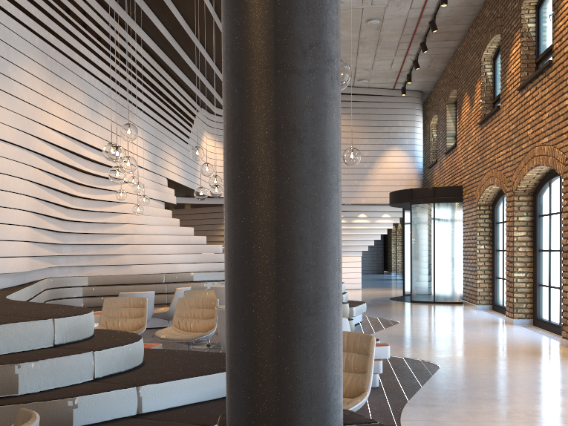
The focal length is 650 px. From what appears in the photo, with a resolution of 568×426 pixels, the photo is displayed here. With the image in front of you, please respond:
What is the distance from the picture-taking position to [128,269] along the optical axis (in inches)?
449

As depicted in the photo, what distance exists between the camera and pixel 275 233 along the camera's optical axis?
1.92 metres

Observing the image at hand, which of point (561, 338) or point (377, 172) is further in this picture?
point (377, 172)

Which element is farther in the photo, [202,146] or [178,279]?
[202,146]

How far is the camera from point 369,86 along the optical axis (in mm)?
19890

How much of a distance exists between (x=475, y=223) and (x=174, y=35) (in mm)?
7368

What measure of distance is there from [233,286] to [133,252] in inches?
387

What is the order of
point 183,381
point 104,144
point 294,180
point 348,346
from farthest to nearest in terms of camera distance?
point 104,144 → point 348,346 → point 183,381 → point 294,180

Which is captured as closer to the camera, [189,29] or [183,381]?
[183,381]

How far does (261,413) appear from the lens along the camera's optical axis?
1902 millimetres

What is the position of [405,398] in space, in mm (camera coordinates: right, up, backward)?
(1062, -1619, -5617)

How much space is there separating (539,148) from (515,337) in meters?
2.79

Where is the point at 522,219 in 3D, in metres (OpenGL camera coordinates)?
(3.99, -0.12, -11.13)

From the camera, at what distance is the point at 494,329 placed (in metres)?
10.4

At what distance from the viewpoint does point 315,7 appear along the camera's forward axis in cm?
199

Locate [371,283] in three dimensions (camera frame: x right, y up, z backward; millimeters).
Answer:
(3426, -2752, -25578)

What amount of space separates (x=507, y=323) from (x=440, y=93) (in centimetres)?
924

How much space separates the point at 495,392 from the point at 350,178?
14.4 meters

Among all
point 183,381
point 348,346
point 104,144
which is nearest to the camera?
point 183,381

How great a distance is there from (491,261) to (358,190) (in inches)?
263

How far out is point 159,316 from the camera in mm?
9744

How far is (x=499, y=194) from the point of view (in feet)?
44.0

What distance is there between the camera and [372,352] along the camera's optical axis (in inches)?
156
